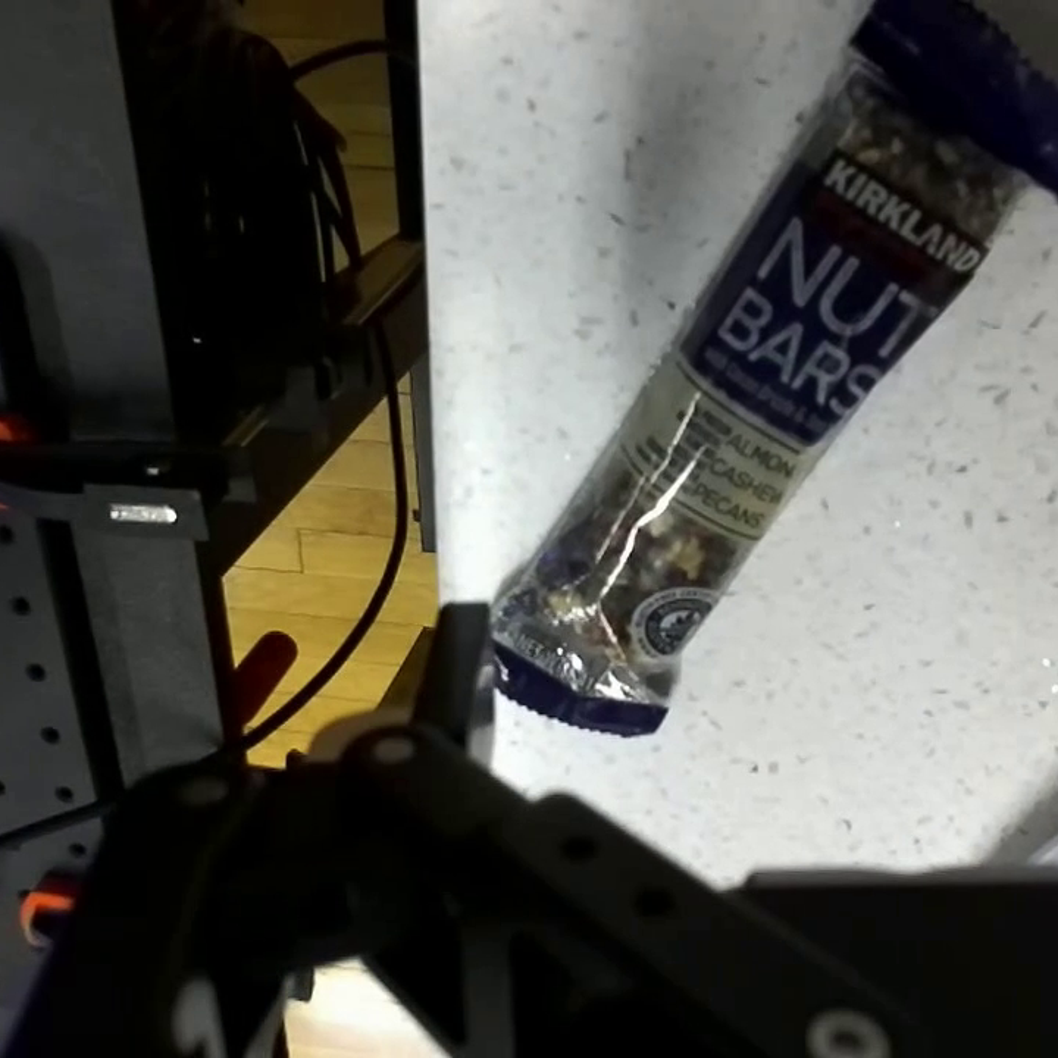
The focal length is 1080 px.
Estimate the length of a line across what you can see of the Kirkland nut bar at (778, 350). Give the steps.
Physical span: about 15.5 cm
Opposite edges: (506, 691), (1016, 53)
Apparent span = sqrt((1016 - 506)^2 + (691 - 53)^2) = 817 px
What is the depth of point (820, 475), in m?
0.221
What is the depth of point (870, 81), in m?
0.181
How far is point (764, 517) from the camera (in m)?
0.209
